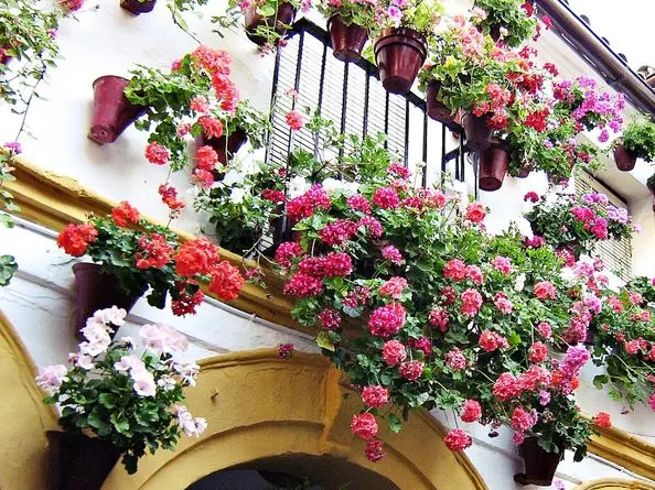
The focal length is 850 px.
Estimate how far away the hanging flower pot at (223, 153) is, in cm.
388.5
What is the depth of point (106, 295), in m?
3.06
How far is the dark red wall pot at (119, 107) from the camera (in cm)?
348.2
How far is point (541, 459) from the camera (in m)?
4.72
